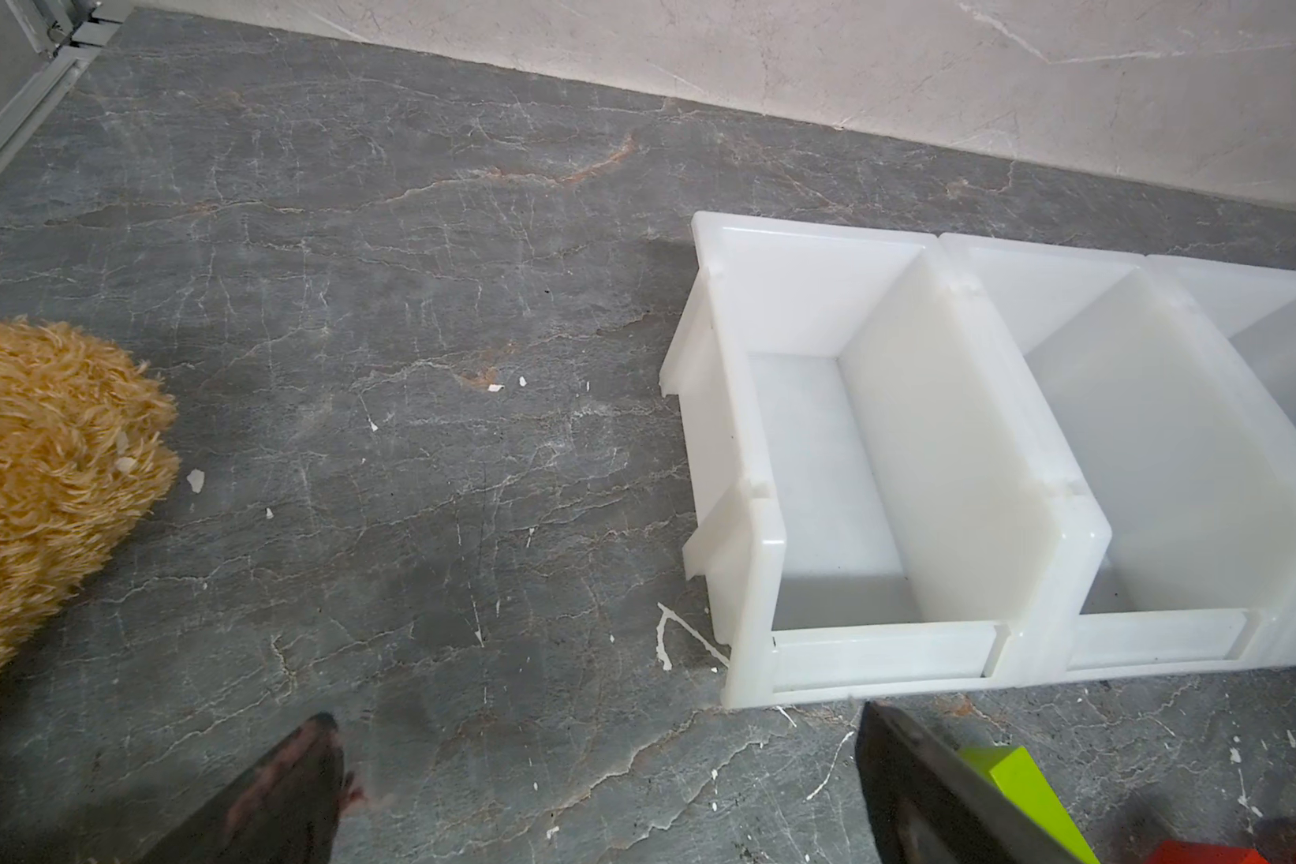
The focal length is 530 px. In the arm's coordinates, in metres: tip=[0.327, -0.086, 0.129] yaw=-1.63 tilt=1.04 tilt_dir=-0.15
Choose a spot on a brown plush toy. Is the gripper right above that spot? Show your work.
Brown plush toy: at (11, 461)
Going straight down, the gripper lands at: (557, 786)
Offset right in the image ≈ -0.152 m
Offset up in the image ≈ 0.064 m
Image right, in the arm's axes = (cos(yaw), sin(yaw)) = (cos(-1.63), sin(-1.63)) = (-0.059, -0.998)
Image up, in the arm's axes = (-sin(yaw), cos(yaw)) = (0.998, -0.059)
Move = offset right · image right + offset up · image up = -0.152 · (-0.059, -0.998) + 0.064 · (0.998, -0.059) = (0.073, 0.148) m
Target = tip + move = (0.327, -0.086) + (0.073, 0.148) = (0.400, 0.062) m
Length of the move = √(0.073² + 0.148²) = 0.165 m
Lined up (within 0.02 m)? 0.165 ≥ 0.02, so no
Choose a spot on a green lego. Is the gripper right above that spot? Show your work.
Green lego: at (1005, 764)
Going straight down, the gripper lands at: (557, 786)
Offset right in the image ≈ 0.159 m
Offset up in the image ≈ 0.005 m
Image right, in the arm's axes = (cos(yaw), sin(yaw)) = (cos(-1.63), sin(-1.63)) = (-0.059, -0.998)
Image up, in the arm's axes = (-sin(yaw), cos(yaw)) = (0.998, -0.059)
Move = offset right · image right + offset up · image up = 0.159 · (-0.059, -0.998) + 0.005 · (0.998, -0.059) = (-0.004, -0.159) m
Target = tip + move = (0.327, -0.086) + (-0.004, -0.159) = (0.323, -0.245) m
Length of the move = √((-0.004)² + (-0.159)²) = 0.159 m
Lined up (within 0.02 m)? 0.159 ≥ 0.02, so no
